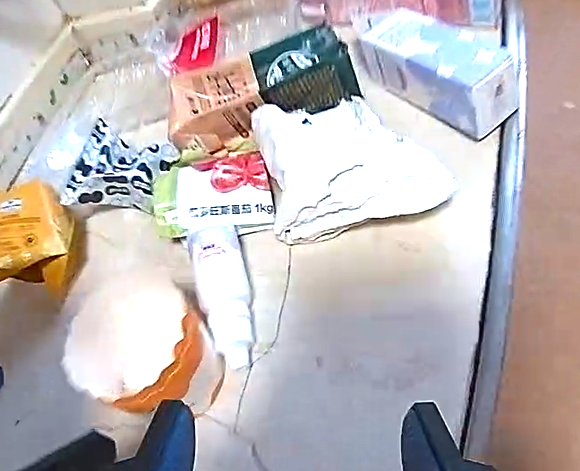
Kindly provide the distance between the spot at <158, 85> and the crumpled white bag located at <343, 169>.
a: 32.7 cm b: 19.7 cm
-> b
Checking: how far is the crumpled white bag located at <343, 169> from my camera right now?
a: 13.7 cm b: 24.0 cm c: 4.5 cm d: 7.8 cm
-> b
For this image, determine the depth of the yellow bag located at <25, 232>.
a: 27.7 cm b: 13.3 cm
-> a
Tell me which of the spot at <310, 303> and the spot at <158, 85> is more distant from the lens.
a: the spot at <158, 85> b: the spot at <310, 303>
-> a
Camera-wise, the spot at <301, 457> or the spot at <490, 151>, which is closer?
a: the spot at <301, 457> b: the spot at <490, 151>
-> a
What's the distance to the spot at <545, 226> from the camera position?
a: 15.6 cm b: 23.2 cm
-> b
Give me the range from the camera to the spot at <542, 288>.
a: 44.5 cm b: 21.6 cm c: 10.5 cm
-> b
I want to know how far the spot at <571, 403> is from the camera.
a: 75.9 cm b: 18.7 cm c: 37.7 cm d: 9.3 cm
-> b
